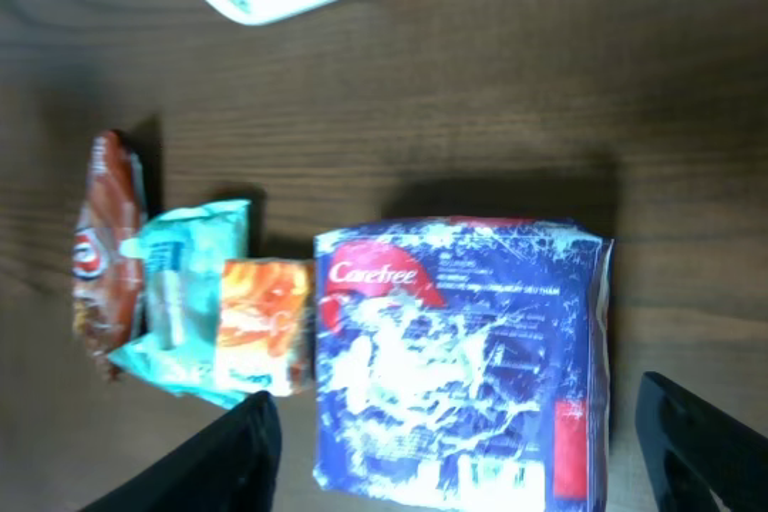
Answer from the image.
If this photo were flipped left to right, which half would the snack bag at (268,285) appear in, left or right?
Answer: right
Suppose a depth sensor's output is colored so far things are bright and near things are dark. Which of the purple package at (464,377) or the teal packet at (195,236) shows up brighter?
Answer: the teal packet
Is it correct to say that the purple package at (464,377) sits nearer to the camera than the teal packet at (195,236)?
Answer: yes
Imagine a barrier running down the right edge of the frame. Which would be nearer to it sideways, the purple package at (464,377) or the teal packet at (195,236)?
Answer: the purple package
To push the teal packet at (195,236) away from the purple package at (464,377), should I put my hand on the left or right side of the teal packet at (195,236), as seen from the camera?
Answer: right
